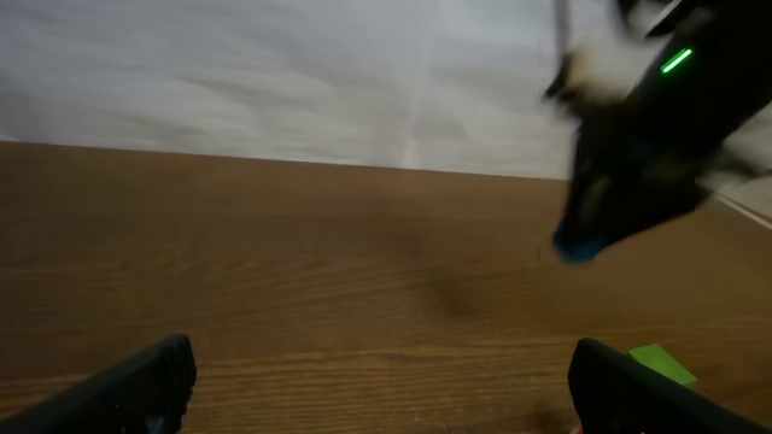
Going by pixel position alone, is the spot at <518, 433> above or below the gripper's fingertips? below
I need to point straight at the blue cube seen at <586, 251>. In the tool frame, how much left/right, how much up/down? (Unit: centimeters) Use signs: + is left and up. (-14.1, -7.4)
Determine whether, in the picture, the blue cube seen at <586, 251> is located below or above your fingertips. above
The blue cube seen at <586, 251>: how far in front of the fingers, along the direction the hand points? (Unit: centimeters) 18.1
